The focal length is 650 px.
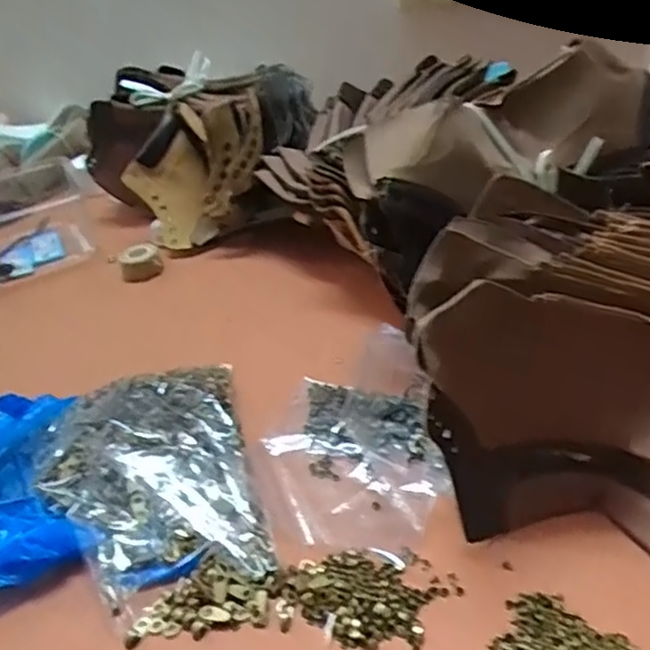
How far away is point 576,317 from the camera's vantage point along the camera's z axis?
37.0 cm

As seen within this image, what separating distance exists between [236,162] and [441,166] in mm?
318

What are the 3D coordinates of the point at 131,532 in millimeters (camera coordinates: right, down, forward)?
(-126, 135, 424)

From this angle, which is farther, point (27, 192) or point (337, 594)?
point (27, 192)

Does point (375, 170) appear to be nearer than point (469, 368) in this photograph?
No

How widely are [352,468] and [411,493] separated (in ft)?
0.171

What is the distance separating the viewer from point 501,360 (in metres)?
0.373

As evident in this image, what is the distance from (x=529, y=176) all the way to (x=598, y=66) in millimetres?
108

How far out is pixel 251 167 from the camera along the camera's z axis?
0.759m

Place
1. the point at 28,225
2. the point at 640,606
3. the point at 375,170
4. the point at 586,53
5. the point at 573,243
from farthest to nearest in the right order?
the point at 28,225 → the point at 586,53 → the point at 375,170 → the point at 573,243 → the point at 640,606

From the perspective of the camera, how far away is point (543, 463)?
0.393 m

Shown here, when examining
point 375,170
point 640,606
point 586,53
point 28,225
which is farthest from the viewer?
point 28,225

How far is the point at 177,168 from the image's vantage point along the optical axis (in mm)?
817

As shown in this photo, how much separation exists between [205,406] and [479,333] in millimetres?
242

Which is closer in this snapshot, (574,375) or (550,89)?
(574,375)

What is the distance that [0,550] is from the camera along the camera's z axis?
0.418 metres

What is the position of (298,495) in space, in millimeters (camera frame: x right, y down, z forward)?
(-18, 119, 453)

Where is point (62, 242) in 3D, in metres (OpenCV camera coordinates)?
(-0.363, -0.114, 0.899)

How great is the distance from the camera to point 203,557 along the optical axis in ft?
1.344

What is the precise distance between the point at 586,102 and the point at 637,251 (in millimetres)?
218

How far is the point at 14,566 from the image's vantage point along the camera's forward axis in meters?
0.414

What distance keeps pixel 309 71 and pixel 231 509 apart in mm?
1710

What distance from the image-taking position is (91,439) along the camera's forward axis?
512mm
